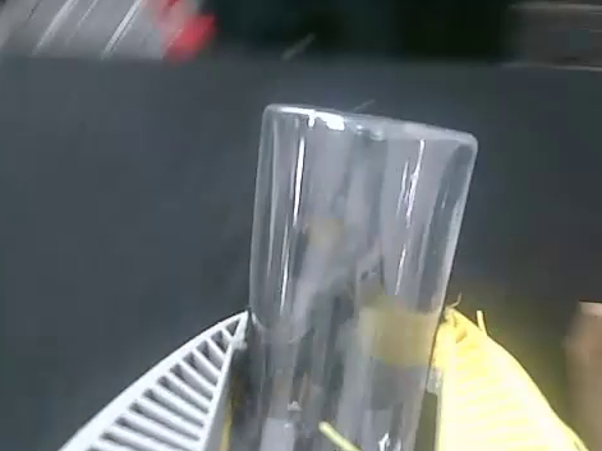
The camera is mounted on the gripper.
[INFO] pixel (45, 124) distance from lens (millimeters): 513
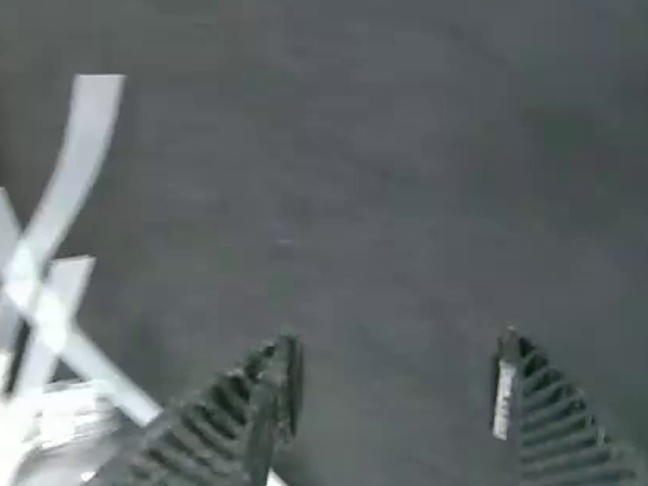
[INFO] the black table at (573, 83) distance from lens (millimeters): 214
